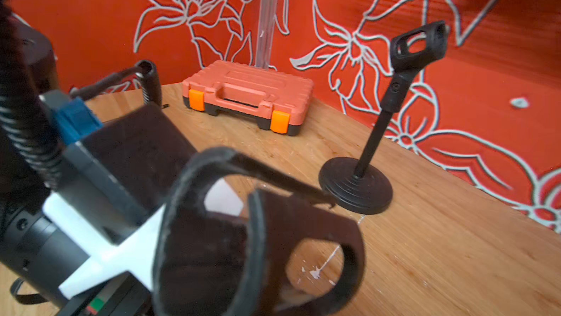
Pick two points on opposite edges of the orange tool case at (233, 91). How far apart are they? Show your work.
Real span ≈ 26.8 cm
Edge pixels: (184, 80), (307, 109)
Span in the image = √((307 − 184)² + (109 − 80)²) = 126 px
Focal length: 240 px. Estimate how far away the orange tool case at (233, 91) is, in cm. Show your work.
Depth = focal length × real span / span in the image = 240 × 26.8 / 126 = 51.0 cm
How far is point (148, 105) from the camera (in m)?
0.075
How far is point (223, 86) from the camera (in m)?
0.517
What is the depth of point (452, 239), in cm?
32.8
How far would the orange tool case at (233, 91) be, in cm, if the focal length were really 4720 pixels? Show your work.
Depth = focal length × real span / span in the image = 4720 × 26.8 / 126 = 1003.9 cm
